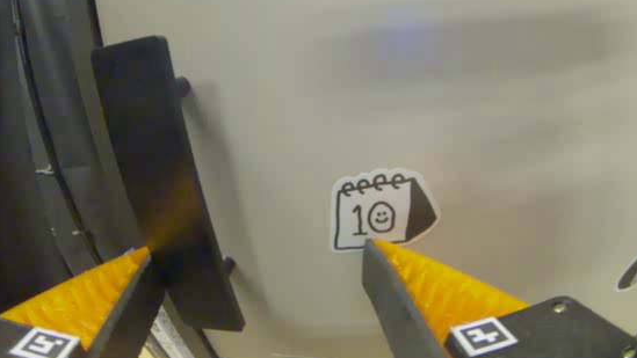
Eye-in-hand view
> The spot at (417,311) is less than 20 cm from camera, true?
Yes
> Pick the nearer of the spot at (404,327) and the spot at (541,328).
spot at (541,328)
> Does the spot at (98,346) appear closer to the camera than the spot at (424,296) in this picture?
Yes
